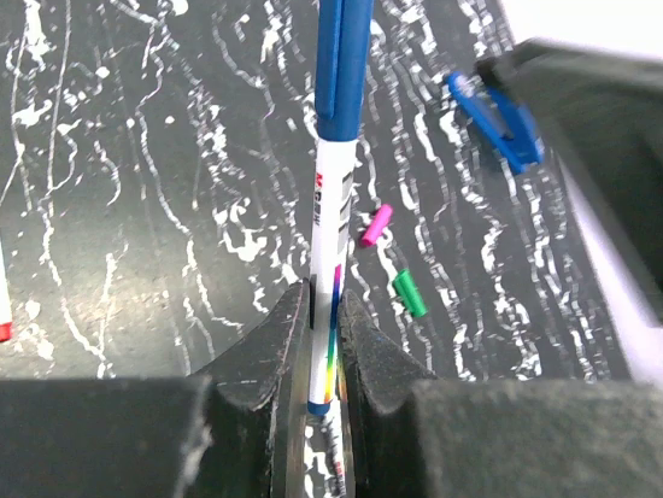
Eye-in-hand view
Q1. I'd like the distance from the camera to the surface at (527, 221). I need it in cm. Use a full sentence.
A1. The distance from the camera to the surface at (527, 221) is 57.6 centimeters.

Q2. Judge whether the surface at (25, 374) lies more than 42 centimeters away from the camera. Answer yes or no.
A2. No

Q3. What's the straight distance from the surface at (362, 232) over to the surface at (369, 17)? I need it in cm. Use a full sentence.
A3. Measured in 3D, the distance from the surface at (362, 232) to the surface at (369, 17) is 29.8 centimeters.

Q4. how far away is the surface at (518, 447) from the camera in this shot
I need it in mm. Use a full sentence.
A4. The distance from the camera to the surface at (518, 447) is 32 millimeters.

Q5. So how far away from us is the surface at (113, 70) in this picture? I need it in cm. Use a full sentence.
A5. From where the picture was taken, the surface at (113, 70) is about 30.0 centimeters away.

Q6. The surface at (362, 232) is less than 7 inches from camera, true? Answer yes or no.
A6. No

